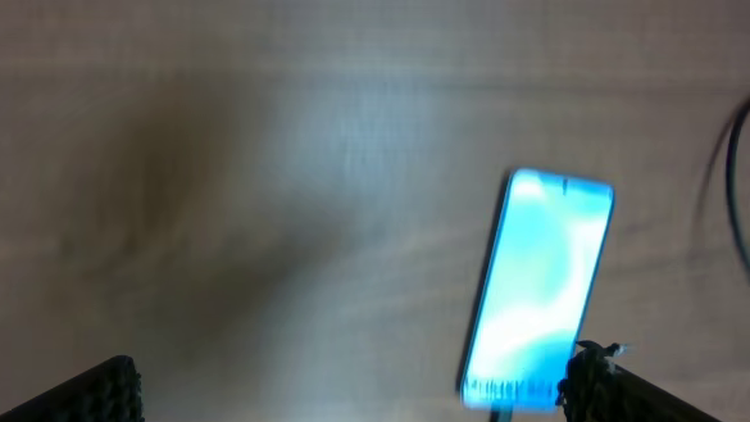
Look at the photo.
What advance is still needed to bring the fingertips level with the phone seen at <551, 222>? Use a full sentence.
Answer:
The approach depth from the fingertips to the phone seen at <551, 222> is about 168 mm.
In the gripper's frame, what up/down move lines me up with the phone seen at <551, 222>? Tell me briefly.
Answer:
You'd move 38 mm down.
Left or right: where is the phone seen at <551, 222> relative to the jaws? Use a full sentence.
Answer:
To center on the phone seen at <551, 222>, the arm must translate right.
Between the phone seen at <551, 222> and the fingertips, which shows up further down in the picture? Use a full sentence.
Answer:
The fingertips are further down in the picture.
